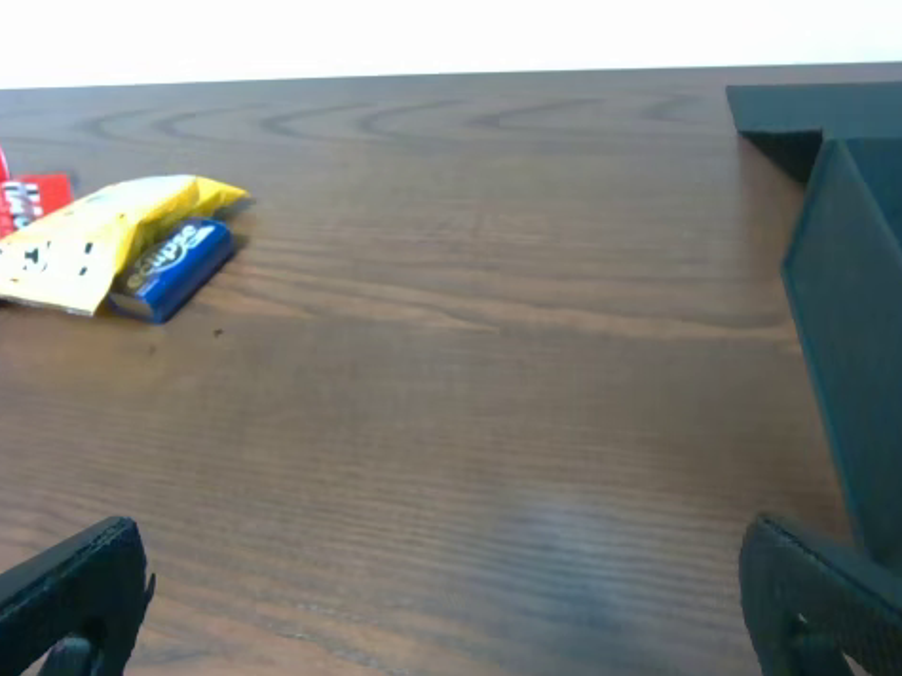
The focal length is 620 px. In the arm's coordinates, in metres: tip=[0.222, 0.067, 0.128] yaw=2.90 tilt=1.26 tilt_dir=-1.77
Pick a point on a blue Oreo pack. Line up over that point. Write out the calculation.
Blue Oreo pack: at (158, 283)
Spot straight below the gripper: below the picture
Offset right in the picture ≈ -0.177 m
Offset up in the picture ≈ 0.239 m
Picture right, in the arm's axes = (cos(yaw), sin(yaw)) = (cos(2.90), sin(2.90)) = (-0.971, 0.239)
Picture up, in the arm's axes = (-sin(yaw), cos(yaw)) = (-0.239, -0.971)
Move = offset right × picture right + offset up × picture up = -0.177 × (-0.971, 0.239) + 0.239 × (-0.239, -0.971) = (0.115, -0.274) m
Target = tip + move = (0.222, 0.067) + (0.115, -0.274) = (0.337, -0.207) m
Length of the move = √(0.115² + (-0.274)²) = 0.297 m
Lined up already (within 0.02 m)? 0.297 ≥ 0.02, so no
